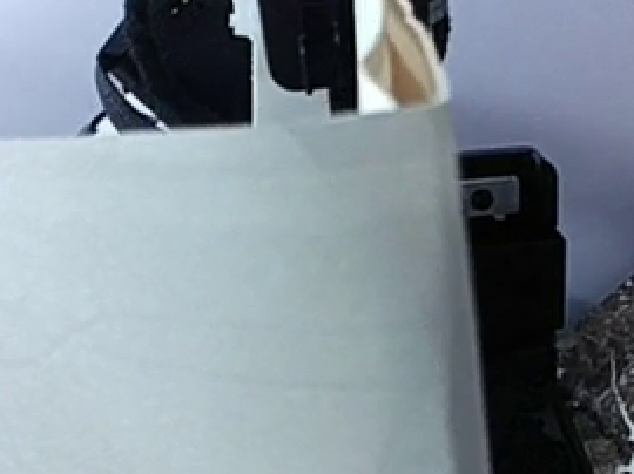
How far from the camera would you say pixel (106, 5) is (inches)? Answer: 27.6in from the camera.
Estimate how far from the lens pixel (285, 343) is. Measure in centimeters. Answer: Roughly 6.2cm from the viewpoint.
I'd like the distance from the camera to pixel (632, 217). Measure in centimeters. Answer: Pixel (632, 217) sits about 74.2cm away.
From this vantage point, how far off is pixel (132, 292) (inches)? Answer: Roughly 2.7in from the viewpoint.
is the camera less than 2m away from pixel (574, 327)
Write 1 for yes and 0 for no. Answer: 1
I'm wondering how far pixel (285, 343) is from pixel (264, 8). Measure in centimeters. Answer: Around 11.6cm, point to point.
